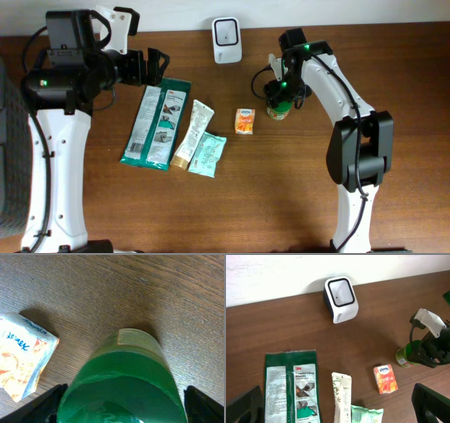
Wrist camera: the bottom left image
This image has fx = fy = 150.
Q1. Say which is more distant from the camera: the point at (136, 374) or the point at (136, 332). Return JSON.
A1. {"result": "point at (136, 332)"}

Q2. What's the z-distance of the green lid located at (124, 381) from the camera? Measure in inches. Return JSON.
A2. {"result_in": 2.7}

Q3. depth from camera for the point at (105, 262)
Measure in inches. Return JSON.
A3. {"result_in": 5.2}

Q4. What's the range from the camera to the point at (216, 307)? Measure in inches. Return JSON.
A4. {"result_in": 5.0}

